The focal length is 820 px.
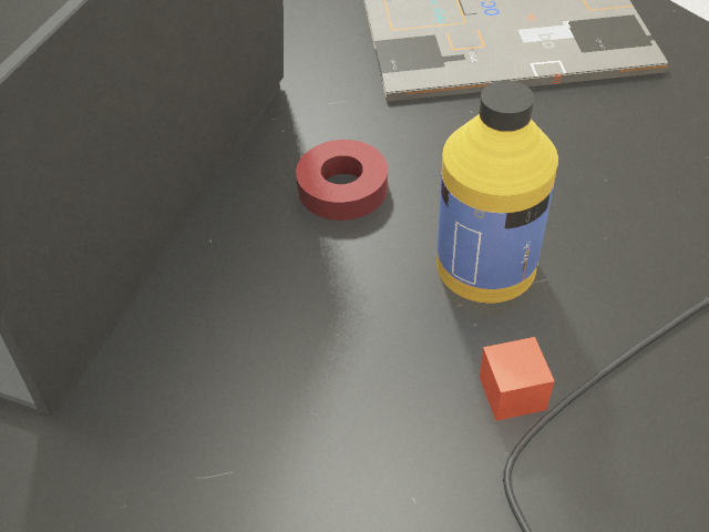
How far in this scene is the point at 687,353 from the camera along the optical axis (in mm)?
518

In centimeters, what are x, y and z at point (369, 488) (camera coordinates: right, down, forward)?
(0.9, 12.7, 46.7)

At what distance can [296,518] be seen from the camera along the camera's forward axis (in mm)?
457

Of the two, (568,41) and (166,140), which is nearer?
(166,140)

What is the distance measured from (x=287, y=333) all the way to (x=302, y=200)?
11.9 centimetres

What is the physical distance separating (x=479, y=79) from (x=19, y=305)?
1.406ft

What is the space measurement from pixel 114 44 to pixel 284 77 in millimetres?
301

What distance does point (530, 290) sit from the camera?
55.6cm

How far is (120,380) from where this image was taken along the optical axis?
52.1cm

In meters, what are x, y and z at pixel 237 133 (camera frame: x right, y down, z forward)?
(-0.093, -0.105, 0.648)

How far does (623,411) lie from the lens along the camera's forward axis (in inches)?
19.39

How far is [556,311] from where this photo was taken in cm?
54.3

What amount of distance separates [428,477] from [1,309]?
0.817ft

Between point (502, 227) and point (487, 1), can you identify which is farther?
point (487, 1)

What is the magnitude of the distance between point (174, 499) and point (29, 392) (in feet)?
0.388

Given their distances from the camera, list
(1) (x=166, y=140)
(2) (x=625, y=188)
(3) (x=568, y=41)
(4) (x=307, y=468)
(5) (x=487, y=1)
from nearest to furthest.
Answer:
1. (4) (x=307, y=468)
2. (1) (x=166, y=140)
3. (2) (x=625, y=188)
4. (3) (x=568, y=41)
5. (5) (x=487, y=1)

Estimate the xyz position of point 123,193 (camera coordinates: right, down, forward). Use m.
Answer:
(-0.141, -0.044, 0.497)

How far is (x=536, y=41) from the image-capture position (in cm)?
72.7

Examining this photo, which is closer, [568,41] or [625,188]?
[625,188]

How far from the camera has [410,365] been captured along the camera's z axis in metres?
0.520

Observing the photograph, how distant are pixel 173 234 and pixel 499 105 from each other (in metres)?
0.259

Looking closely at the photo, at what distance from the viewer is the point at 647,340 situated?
52.0 centimetres

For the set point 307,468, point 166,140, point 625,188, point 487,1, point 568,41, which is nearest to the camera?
point 307,468
